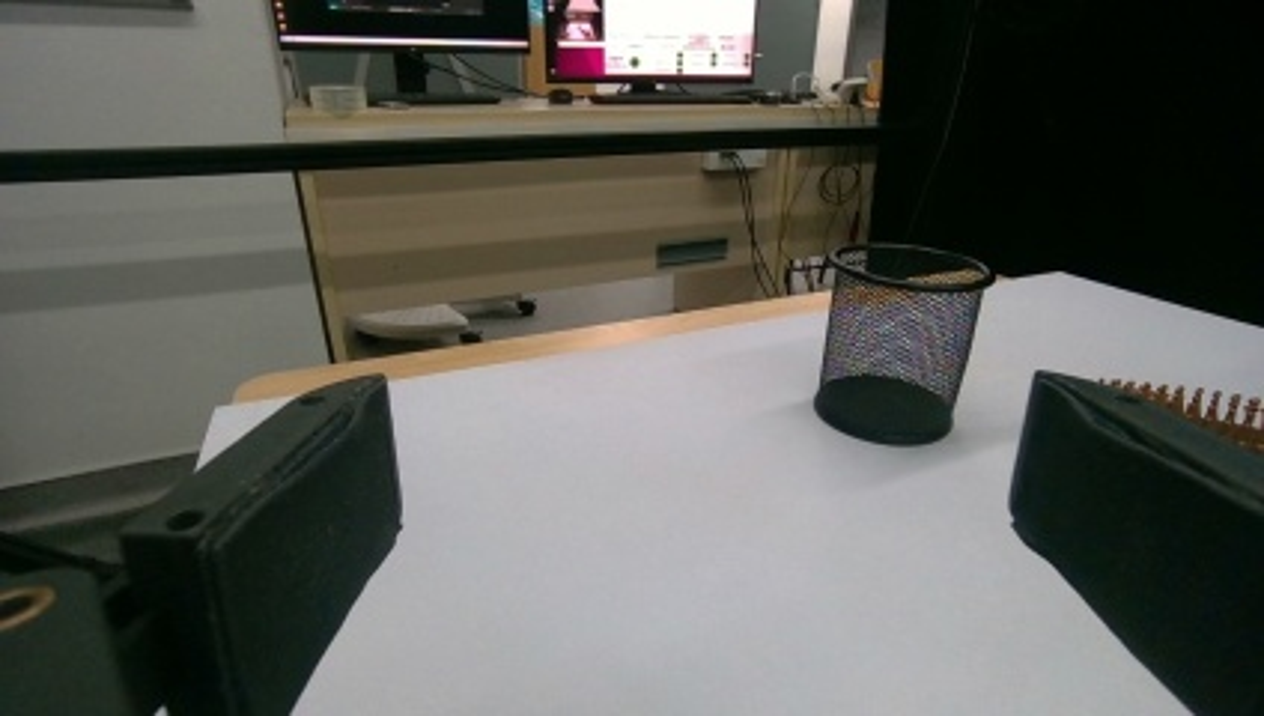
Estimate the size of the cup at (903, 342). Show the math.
Actual span ≈ 12.6 cm
Edges: (893, 444), (914, 245)
Span in pixels = √((914 − 893)² + (444 − 245)²) = 200 px
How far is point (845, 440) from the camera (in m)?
0.38
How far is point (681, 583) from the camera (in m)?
0.27
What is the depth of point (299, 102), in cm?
137.3
